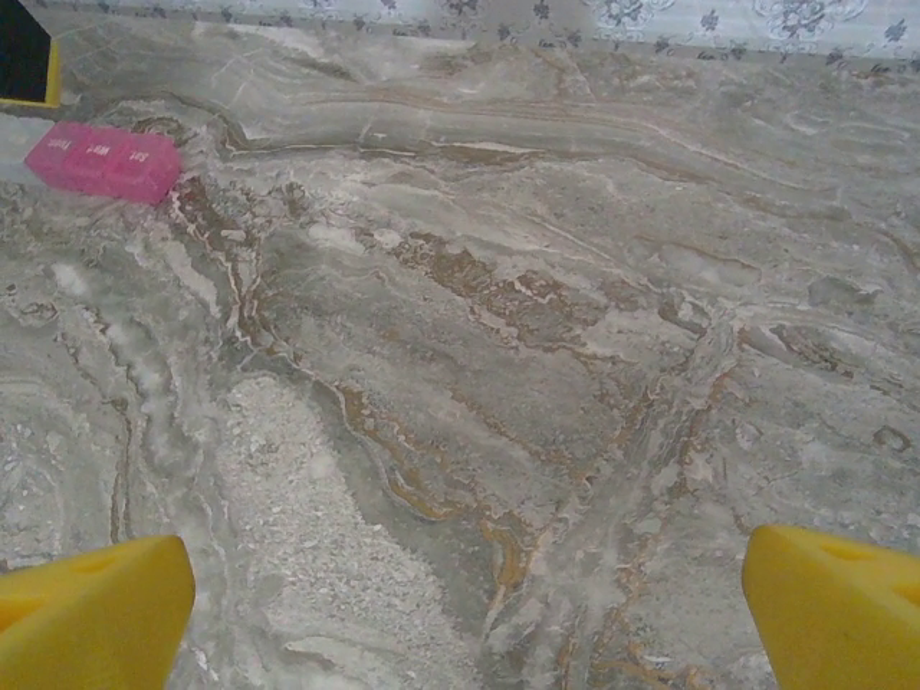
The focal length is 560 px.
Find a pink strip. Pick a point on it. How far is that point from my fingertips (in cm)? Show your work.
Where the fingertips would meet: at (468, 558), depth ≈ 9.3 cm
Pink strip: at (101, 163), depth ≈ 33.9 cm
Ahead = object depth − fingertip depth = 33.9 − 9.3 = 24.6 cm
Right of the fingertips ≈ -22.1 cm
Down from the fingertips ≈ -14.7 cm
Distance = √(ahead² + right² + down²) = √(24.6² + (-22.1)² + (-14.7)²) = 36.2 cm
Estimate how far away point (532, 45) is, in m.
0.406
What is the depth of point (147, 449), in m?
0.269
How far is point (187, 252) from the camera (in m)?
0.329
